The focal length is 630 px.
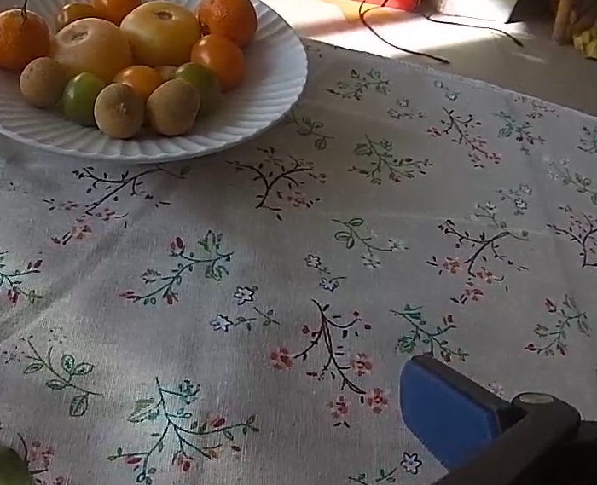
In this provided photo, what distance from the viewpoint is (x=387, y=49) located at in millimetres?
1127

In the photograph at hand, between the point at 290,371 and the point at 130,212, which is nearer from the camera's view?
the point at 290,371

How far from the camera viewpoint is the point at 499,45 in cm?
125.9

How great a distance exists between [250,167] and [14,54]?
143mm

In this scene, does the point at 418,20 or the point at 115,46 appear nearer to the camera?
the point at 115,46

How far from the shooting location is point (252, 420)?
0.240 metres

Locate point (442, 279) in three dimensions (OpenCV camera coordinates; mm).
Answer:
(74, 19, 320)

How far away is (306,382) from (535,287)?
5.88 inches

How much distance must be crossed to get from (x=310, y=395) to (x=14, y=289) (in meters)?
0.135

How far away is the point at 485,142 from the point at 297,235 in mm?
175

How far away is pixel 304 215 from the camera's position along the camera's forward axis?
12.86 inches

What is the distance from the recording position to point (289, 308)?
0.279 metres

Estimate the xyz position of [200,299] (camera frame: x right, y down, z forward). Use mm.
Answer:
(-42, 25, 272)

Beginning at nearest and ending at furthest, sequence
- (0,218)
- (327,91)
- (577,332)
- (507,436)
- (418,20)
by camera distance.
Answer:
(507,436) → (0,218) → (577,332) → (327,91) → (418,20)

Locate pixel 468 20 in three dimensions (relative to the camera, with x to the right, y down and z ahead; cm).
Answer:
(38.2, -47.4, 129.1)

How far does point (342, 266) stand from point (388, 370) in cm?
6.2

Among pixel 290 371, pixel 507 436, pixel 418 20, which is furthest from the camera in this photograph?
pixel 418 20

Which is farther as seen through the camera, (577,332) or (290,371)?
(577,332)

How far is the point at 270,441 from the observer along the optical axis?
0.236m

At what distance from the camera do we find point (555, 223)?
0.375 metres

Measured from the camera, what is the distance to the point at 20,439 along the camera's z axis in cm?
21.3

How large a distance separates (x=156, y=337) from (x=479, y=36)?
3.931 ft

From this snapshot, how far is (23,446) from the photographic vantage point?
0.212m
